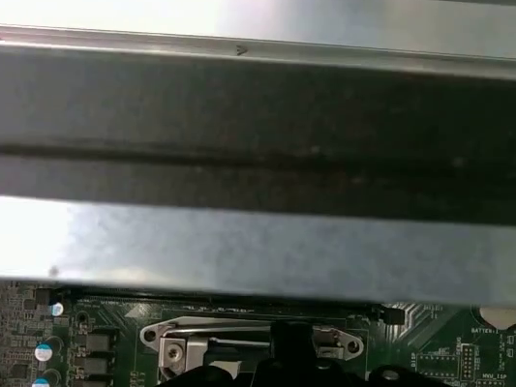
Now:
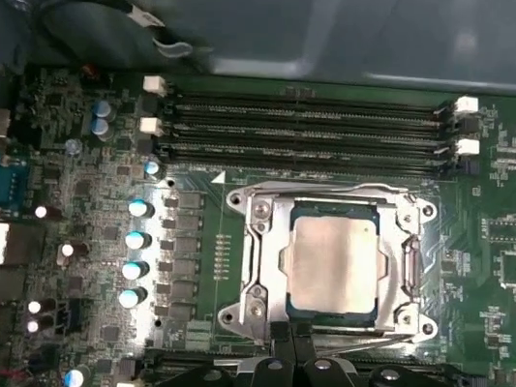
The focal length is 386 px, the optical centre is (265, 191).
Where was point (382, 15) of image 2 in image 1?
hidden
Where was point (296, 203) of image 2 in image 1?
[211, 344]
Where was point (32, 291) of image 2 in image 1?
out of view
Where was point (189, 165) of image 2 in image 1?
[100, 299]
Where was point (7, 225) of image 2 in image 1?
out of view
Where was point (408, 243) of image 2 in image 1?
hidden
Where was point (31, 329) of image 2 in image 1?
out of view
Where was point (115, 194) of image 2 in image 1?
[24, 330]
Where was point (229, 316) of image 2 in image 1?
out of view
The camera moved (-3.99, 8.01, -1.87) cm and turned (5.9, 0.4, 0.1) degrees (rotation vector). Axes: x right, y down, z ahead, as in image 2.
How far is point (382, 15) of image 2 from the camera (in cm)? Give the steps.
In image 1: hidden, so can't triangulate
Depth ≈ 14.3 cm
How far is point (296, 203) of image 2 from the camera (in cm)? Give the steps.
In image 1: (211, 344)
Lens distortion: small
With the camera's turn undone = (211, 344) rotated by (-5.9, -0.4, -0.1) degrees = (206, 392)
Shift in y = 392 - 203 = 189 px
Pixels from centre = 392 - 191 = 201 px
Depth = (focal length * move down - pixels from centre * move ahead) / shift = (386 * 8.01 - 201 * (-1.87)) / 189 = (3091.86 - (-375.87)) / 189 = 3467.73 / 189 = 18.3 cm
